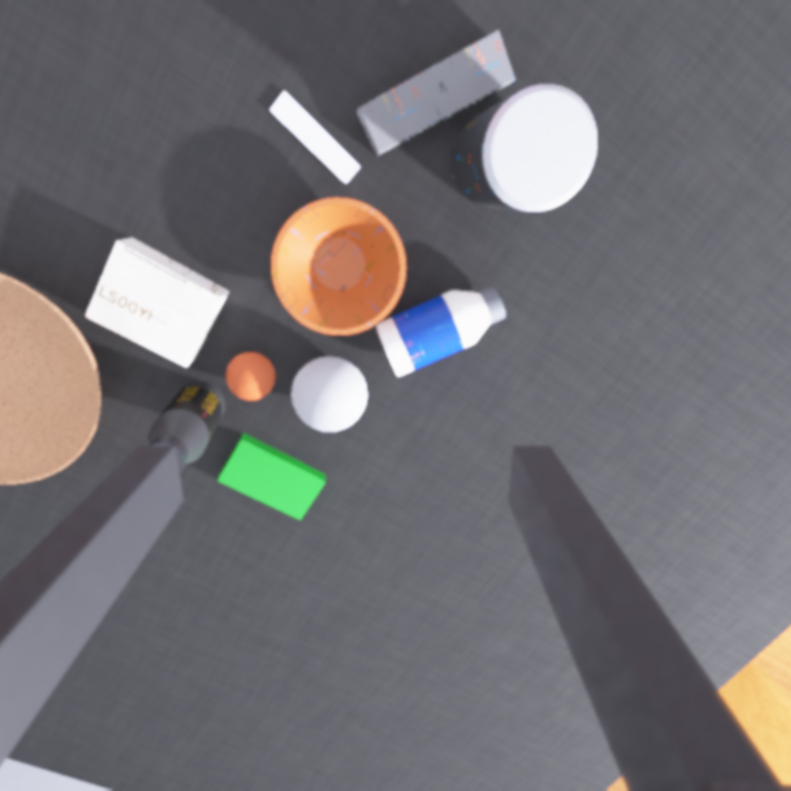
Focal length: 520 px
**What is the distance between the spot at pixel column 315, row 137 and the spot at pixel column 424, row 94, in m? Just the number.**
0.090

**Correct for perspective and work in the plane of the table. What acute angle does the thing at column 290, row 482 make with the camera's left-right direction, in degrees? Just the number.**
33

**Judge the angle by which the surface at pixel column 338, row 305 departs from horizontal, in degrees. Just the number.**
49

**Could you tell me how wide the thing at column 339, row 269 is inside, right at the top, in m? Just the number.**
0.099

